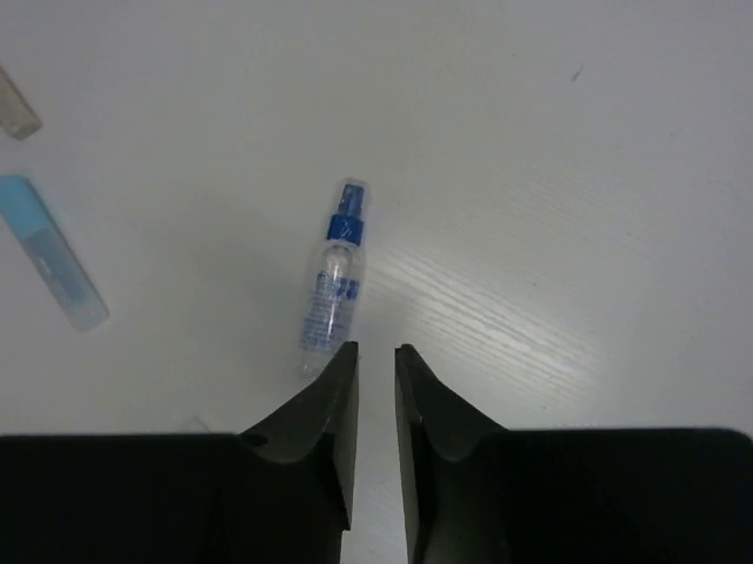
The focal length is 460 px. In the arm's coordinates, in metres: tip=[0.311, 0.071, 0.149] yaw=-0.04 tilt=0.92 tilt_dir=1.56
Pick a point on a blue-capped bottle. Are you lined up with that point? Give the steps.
Blue-capped bottle: at (335, 284)
Where the gripper would land if it went straight down: (386, 335)
Error right in the picture ≈ -0.031 m
Error up in the picture ≈ 0.033 m
Picture right, in the arm's axes = (cos(yaw), sin(yaw)) = (cos(-0.04), sin(-0.04)) = (0.999, -0.040)
Picture up, in the arm's axes = (-sin(yaw), cos(yaw)) = (0.040, 0.999)
Move = error right * picture right + error up * picture up = -0.031 * (0.999, -0.040) + 0.033 * (0.040, 0.999) = (-0.030, 0.034) m
New position = tip + move = (0.311, 0.071) + (-0.030, 0.034) = (0.281, 0.105) m
Distance to move = sqrt((-0.030)^2 + 0.034^2) = 0.045 m
Lined up (within 0.02 m)? 0.045 >= 0.02, so no
